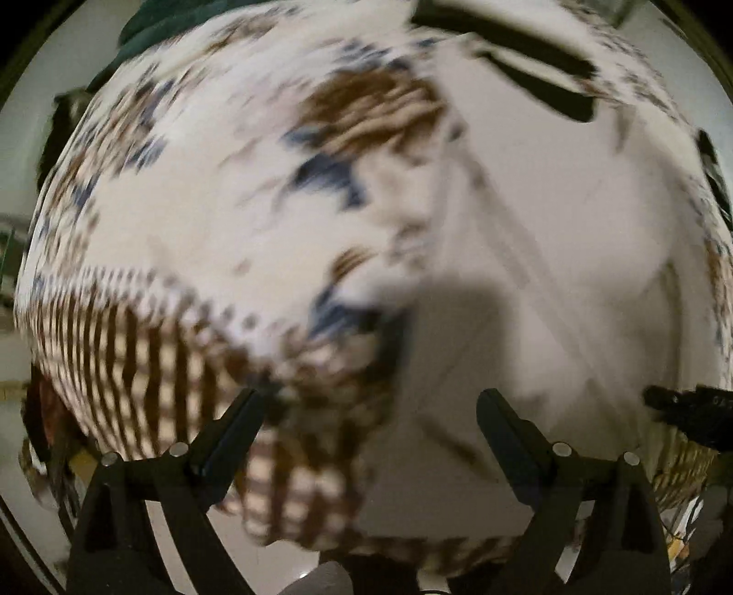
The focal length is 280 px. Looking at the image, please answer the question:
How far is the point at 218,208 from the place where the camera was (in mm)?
230

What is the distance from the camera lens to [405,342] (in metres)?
0.210

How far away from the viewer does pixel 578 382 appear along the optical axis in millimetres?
213

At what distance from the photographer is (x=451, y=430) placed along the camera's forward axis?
20.9cm

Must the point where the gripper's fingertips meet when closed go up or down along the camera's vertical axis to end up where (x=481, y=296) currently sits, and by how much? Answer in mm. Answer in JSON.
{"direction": "up", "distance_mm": 47}

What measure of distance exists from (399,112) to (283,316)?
9.96 inches

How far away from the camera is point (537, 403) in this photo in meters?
0.214

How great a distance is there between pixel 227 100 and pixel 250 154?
0.153 metres

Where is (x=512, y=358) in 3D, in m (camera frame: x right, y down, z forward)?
(0.126, 0.041, 0.219)

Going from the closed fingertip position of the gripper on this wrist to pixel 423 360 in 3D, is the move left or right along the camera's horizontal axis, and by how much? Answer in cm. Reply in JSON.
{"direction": "right", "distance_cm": 4.5}

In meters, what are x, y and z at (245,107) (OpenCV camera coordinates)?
(-0.163, -0.272, 0.275)

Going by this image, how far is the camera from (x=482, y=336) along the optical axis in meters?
0.223

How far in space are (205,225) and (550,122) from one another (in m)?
0.459

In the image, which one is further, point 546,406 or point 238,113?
point 238,113

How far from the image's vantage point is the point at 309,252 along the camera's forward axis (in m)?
0.220

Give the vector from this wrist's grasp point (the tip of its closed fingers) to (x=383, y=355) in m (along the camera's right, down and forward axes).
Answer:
(0.012, -0.002, 0.076)

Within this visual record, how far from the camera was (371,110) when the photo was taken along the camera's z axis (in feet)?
0.843

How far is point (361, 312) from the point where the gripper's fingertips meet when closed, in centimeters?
8.9

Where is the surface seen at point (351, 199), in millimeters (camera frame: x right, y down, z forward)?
(-14, -98, 232)

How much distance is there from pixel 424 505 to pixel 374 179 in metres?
0.292

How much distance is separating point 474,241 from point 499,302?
0.191 feet

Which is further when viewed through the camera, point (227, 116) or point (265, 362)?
point (227, 116)

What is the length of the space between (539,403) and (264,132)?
0.404m

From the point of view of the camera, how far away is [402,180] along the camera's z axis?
9.38 inches
